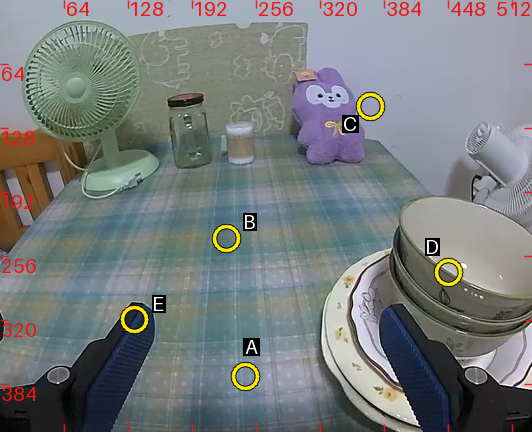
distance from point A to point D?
Best guess: 0.184 m.

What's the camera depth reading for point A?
It's roughly 0.254 m from the lens.

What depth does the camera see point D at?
Point D sits about 0.158 m away.

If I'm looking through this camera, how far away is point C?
0.727 m.

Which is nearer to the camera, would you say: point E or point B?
It looks like point E is nearer.

